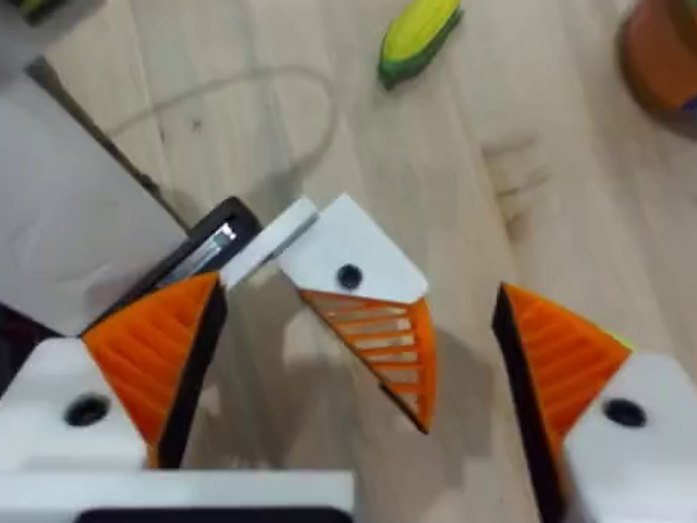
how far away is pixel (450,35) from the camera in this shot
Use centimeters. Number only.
43.5

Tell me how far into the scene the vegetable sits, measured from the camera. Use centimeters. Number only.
40.2

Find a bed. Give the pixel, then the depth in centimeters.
not in frame

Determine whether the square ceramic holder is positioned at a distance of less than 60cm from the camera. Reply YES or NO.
not in the image

